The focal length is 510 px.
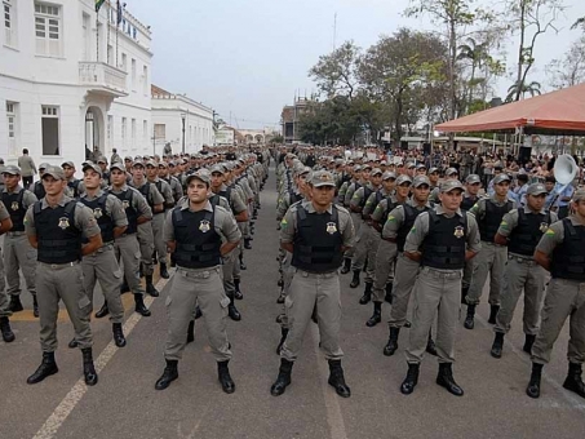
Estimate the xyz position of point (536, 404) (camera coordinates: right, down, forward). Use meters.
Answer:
(2.39, 1.82, 5.14)

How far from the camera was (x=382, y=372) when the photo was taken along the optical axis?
18.6 feet

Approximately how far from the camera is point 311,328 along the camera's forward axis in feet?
23.0

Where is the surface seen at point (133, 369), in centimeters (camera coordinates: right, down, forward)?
(-169, 160, 538)

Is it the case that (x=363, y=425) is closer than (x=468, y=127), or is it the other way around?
(x=363, y=425)

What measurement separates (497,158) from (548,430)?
71.4 ft

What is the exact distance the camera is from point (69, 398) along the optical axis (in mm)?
4703

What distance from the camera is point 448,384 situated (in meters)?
5.33

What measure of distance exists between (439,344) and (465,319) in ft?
7.62

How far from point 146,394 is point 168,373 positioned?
303 mm

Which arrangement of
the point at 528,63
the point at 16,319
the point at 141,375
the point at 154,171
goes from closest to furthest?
the point at 141,375 < the point at 16,319 < the point at 154,171 < the point at 528,63

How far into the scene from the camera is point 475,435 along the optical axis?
448 centimetres

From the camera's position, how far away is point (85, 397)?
15.6 feet

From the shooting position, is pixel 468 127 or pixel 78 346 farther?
pixel 468 127

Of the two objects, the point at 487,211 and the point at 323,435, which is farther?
the point at 487,211

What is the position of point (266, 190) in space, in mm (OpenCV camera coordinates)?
(-1405, -1568, 27621)

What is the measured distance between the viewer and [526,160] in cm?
2104

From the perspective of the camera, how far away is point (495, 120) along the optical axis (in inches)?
626

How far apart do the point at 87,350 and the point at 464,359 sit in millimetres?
4268

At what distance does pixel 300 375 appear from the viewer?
550 cm

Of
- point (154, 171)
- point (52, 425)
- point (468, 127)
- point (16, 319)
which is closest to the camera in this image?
point (52, 425)

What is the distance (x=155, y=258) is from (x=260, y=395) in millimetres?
5674

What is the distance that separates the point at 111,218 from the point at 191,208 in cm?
160
